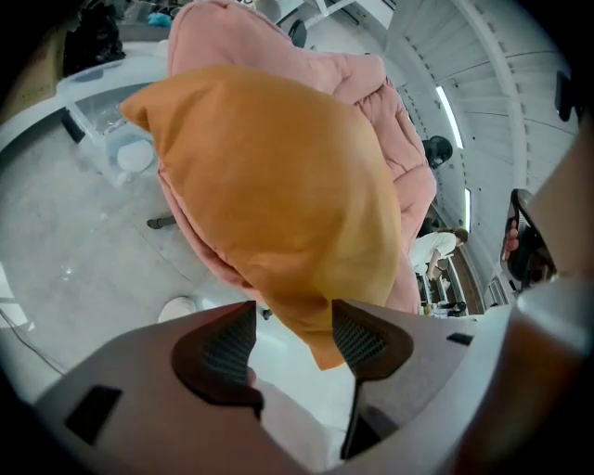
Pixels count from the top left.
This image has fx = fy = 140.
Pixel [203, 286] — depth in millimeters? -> 429 millimetres
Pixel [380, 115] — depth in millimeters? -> 374 millimetres
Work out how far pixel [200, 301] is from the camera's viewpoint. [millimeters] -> 417 millimetres
